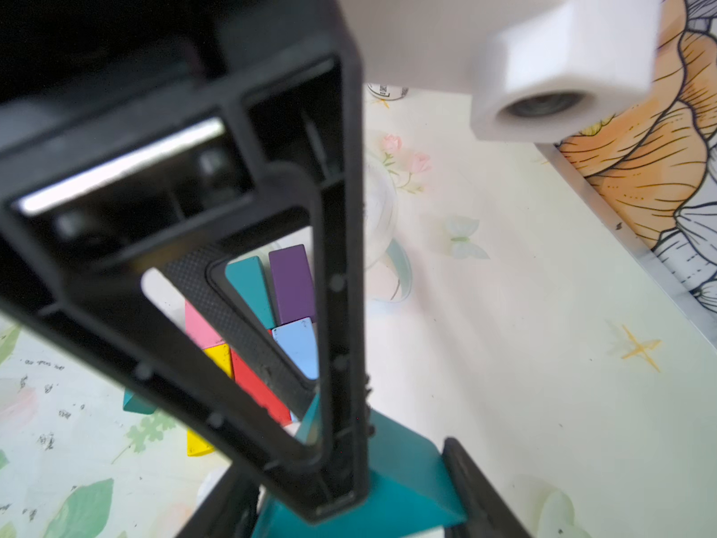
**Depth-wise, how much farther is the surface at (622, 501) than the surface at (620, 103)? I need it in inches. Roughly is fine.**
Roughly 4 inches

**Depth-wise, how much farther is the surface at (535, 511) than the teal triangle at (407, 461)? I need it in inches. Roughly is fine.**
Roughly 4 inches

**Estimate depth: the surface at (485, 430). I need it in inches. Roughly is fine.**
Roughly 8 inches

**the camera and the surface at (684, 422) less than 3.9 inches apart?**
No

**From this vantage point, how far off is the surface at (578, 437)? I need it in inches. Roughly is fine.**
Roughly 8 inches

